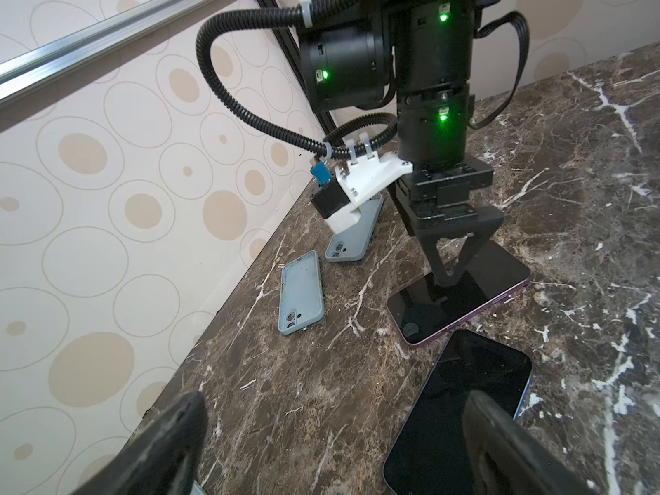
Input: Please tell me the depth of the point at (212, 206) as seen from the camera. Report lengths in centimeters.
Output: approximately 60.0 cm
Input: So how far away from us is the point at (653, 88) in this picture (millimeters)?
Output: approximately 362 mm
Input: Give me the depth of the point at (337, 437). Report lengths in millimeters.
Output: approximately 278 mm
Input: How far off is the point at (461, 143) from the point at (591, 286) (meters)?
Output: approximately 0.176 m
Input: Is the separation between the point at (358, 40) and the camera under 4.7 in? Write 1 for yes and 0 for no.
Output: 0
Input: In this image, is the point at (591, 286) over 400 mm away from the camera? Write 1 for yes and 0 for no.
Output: 0
